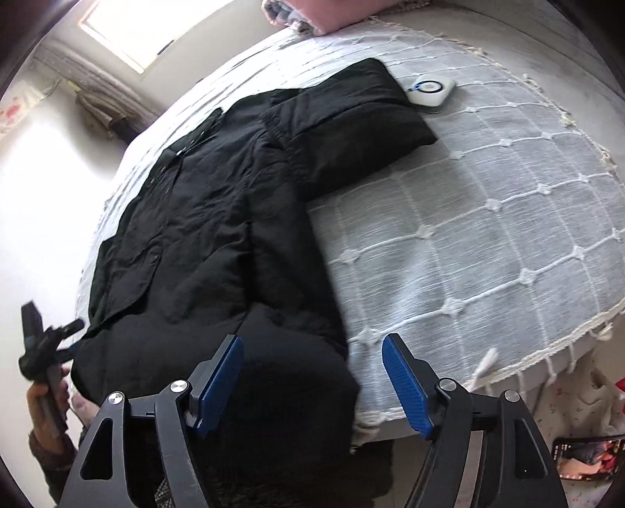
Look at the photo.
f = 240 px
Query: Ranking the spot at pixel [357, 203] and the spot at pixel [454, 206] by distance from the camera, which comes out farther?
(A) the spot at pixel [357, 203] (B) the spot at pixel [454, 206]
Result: (A)
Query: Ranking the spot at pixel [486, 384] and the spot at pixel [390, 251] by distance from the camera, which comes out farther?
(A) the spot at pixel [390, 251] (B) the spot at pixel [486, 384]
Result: (A)
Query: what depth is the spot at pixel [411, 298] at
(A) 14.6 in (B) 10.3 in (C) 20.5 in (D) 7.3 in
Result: (D)
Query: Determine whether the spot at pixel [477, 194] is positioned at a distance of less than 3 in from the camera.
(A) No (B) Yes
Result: (A)
